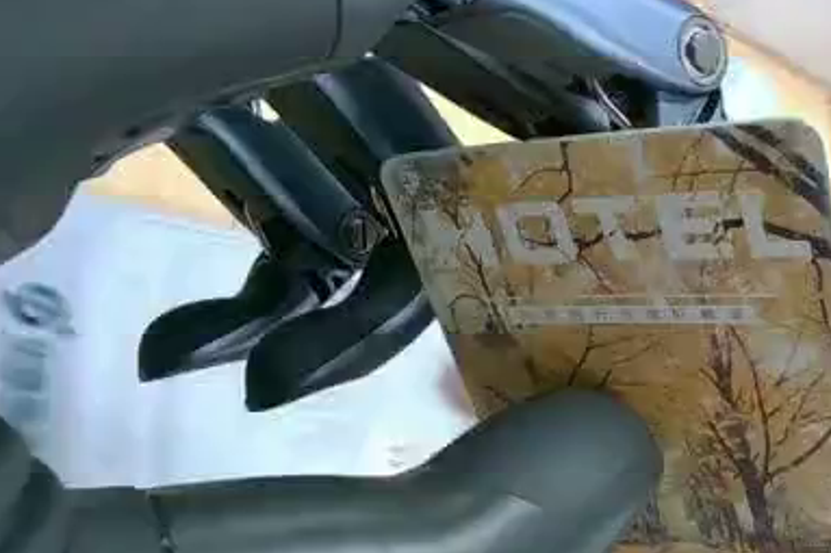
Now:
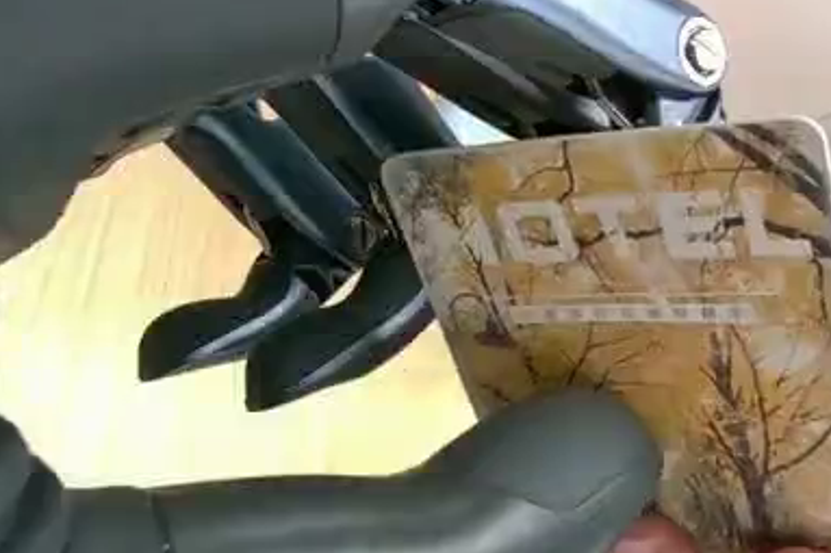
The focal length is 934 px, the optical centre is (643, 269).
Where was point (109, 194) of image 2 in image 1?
hidden
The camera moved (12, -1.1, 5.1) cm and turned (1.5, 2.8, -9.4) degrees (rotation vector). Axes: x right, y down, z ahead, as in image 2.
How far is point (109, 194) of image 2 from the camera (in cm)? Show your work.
In image 1: hidden, so can't triangulate
Estimated depth ≈ 28.1 cm
